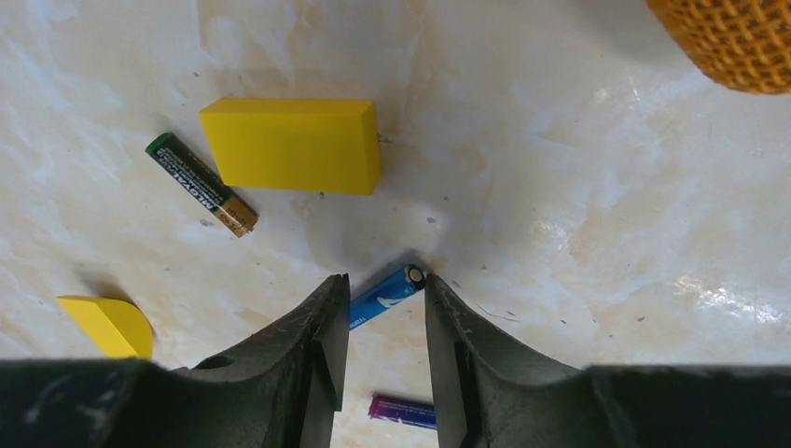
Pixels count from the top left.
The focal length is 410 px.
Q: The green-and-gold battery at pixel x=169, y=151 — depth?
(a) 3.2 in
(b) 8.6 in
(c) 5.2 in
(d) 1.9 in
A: (c)
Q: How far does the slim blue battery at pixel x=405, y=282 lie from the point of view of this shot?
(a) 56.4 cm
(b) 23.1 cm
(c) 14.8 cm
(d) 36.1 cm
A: (c)
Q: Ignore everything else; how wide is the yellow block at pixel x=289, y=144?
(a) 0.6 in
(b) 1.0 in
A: (b)
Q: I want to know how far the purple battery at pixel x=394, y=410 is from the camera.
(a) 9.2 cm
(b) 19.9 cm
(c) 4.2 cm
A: (b)
